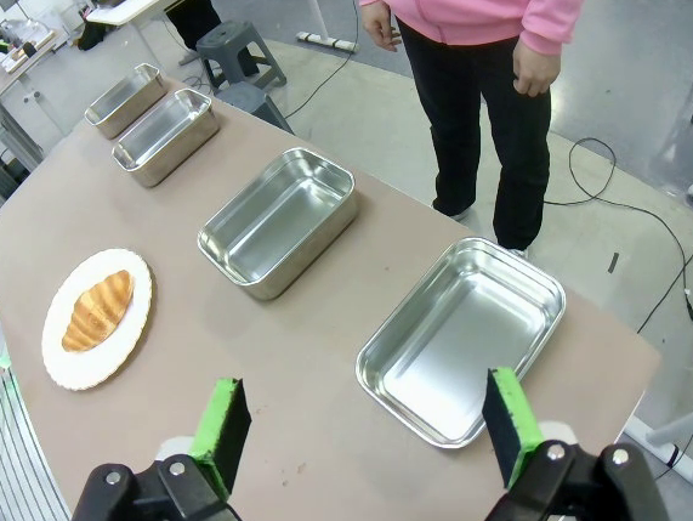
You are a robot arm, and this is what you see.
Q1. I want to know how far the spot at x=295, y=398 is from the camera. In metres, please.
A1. 0.434 metres

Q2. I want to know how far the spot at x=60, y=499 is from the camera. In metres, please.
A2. 0.587 metres

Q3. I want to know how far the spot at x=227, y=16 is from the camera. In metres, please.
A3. 3.119 metres

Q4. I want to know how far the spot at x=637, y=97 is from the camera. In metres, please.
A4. 1.632 metres

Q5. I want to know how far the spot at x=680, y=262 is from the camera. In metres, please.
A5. 1.209 metres

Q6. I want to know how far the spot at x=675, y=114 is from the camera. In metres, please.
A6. 1.526 metres

